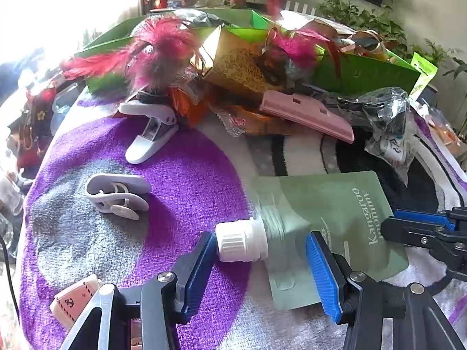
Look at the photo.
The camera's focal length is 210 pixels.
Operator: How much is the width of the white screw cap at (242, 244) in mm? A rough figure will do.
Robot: Roughly 29 millimeters.
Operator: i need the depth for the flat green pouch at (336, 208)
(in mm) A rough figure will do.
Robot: Roughly 141 millimeters.
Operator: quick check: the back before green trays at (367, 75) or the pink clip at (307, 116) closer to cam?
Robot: The pink clip.
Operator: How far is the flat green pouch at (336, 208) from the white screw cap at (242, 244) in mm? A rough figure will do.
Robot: Roughly 70 millimeters.
